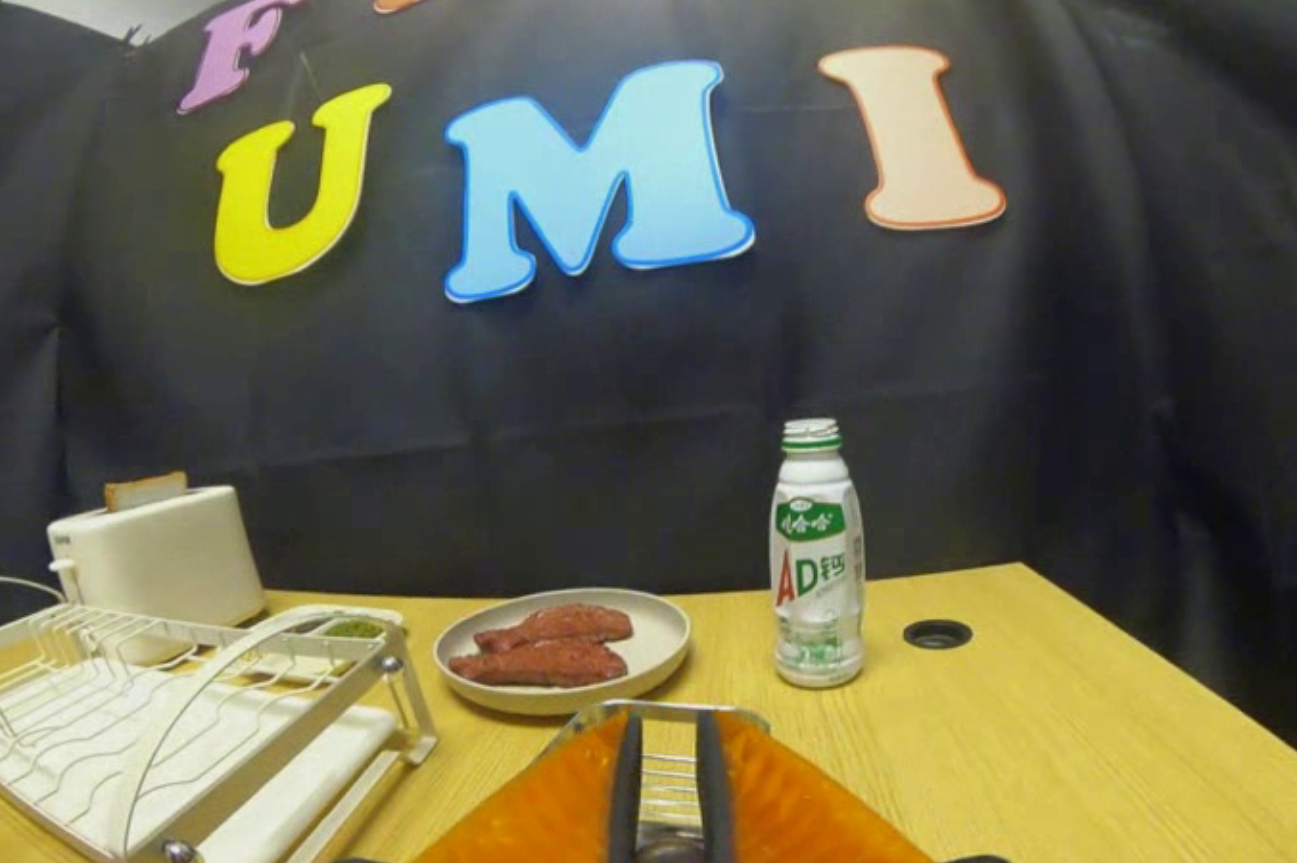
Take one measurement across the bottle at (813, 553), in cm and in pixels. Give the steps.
Actual span ≈ 5.9 cm
Opposite edges: (768, 553), (864, 553)
Span in the image = 864 − 768 = 96 px
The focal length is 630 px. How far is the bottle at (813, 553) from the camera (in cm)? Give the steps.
Depth = focal length × actual span / span in the image = 630 × 5.9 / 96 = 38.7 cm
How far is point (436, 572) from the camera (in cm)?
66.9
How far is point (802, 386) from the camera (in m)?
0.603
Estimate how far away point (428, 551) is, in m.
0.667
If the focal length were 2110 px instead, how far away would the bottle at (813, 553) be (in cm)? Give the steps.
Depth = focal length × actual span / span in the image = 2110 × 5.9 / 96 = 129.7 cm
